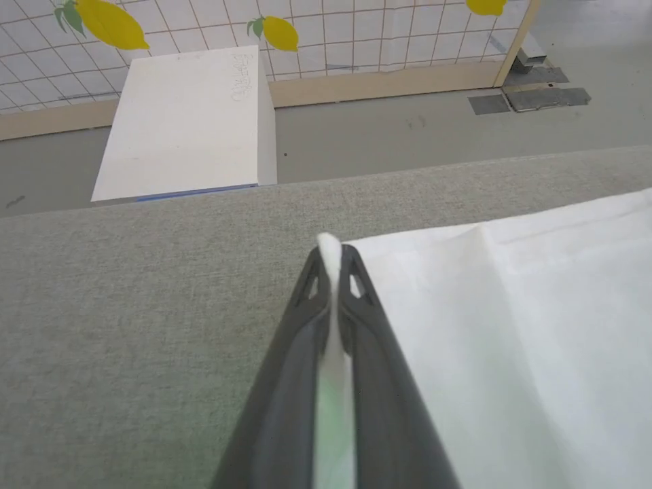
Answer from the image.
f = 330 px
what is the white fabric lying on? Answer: the grey surface
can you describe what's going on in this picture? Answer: a dark gripper is pinching a fold of white fabric over a grey fabric-like surface. behind that there's a white box on a grey floor, and a panel with a grid pattern and yellow lemons along the top.
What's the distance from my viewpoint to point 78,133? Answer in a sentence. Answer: Seen from the camera, point 78,133 lies at a depth of 68.3 cm.
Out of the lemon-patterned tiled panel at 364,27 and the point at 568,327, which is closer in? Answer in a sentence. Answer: Depth-wise, of the lemon-patterned tiled panel at 364,27 and the point at 568,327, the nearer is the point at 568,327.
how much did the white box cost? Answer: can't tell from a photo
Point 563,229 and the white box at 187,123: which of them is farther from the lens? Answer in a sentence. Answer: Of point 563,229 and the white box at 187,123, the more distant from the viewpoint is the white box at 187,123.
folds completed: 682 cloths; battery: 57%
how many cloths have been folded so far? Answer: 682 cloths have been folded so far.
